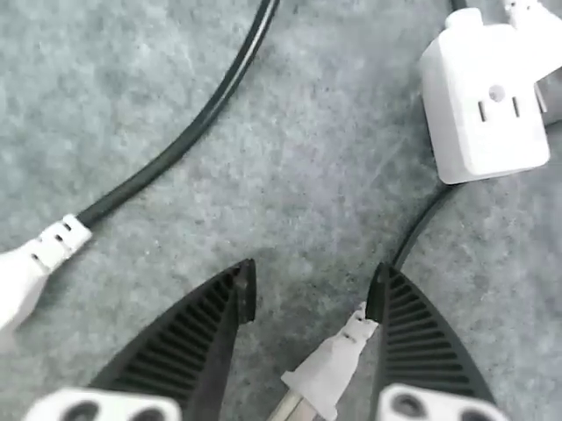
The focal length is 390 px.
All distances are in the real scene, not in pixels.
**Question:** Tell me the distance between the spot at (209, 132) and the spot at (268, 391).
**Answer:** 3.4 inches

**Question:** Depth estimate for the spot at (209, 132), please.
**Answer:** 5.0 inches

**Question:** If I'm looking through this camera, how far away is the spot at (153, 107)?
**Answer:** 4.9 inches

